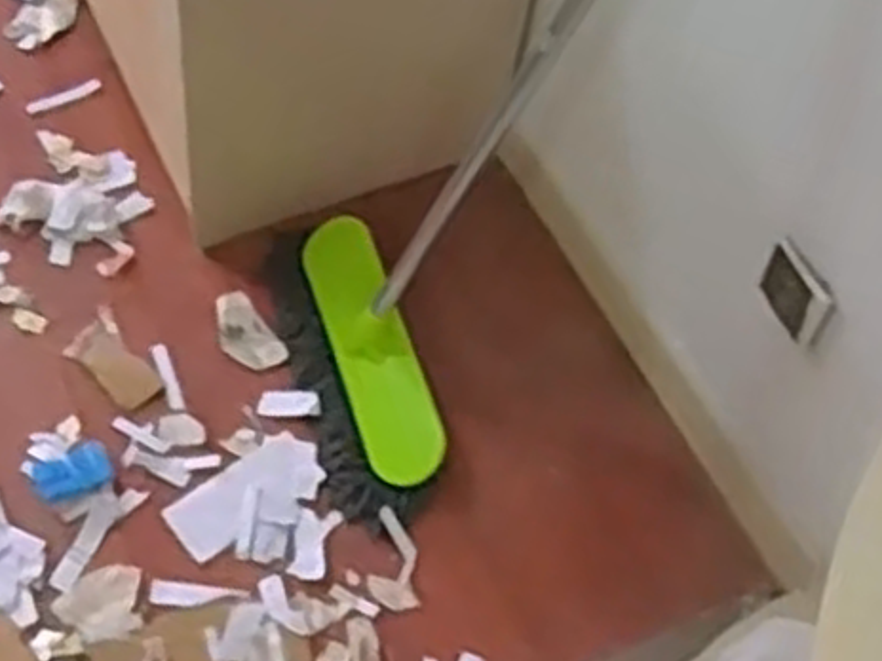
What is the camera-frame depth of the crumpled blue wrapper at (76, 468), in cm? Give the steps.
Edges: (32, 489), (110, 458)
Actual size across the view ~ 9.9 cm
Size in the image = sqrt((110 - 32)**2 + (489 - 458)**2) = 84 px
Focal length ~ 1330 px
Depth = focal length * actual size / size in the image = 1330 * 9.9 / 84 = 156.8 cm
